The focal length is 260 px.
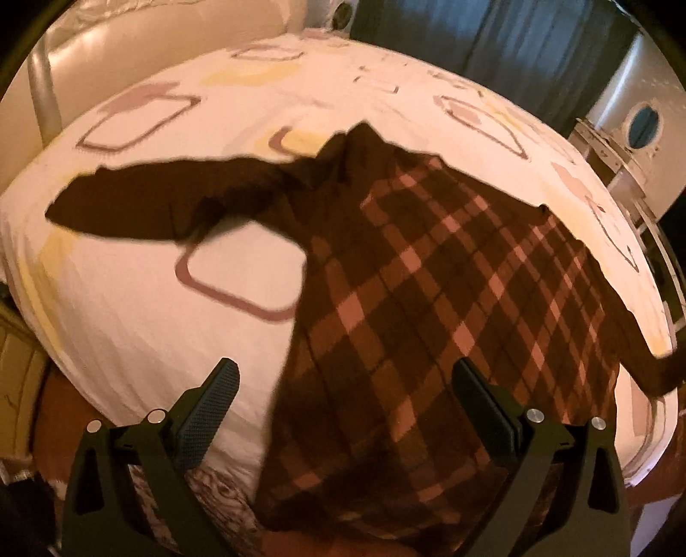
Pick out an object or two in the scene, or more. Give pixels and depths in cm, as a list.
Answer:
- bed [128, 309]: 14.2 cm
- small checked garment [429, 300]: 18.4 cm

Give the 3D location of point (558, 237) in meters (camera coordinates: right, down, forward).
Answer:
(0.309, -0.073, 0.283)

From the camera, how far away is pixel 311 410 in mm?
134

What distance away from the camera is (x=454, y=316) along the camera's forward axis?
181 mm

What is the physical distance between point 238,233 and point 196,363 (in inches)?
4.08

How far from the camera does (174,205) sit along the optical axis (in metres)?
0.187

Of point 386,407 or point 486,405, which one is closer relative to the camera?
point 486,405

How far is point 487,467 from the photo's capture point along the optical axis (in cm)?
12.9

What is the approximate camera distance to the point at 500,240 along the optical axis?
24.1 centimetres

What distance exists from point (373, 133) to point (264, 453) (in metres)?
0.295

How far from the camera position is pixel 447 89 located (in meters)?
0.634

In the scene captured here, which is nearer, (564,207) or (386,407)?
(386,407)

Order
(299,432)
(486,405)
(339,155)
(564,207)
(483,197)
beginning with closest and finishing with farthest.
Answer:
(486,405) → (299,432) → (339,155) → (483,197) → (564,207)

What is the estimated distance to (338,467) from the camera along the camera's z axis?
0.123 m

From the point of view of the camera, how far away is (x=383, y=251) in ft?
0.655

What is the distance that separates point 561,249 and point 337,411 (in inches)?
13.94

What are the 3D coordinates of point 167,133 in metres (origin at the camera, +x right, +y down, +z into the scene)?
(-0.250, -0.217, 0.258)

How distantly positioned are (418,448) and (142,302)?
208mm
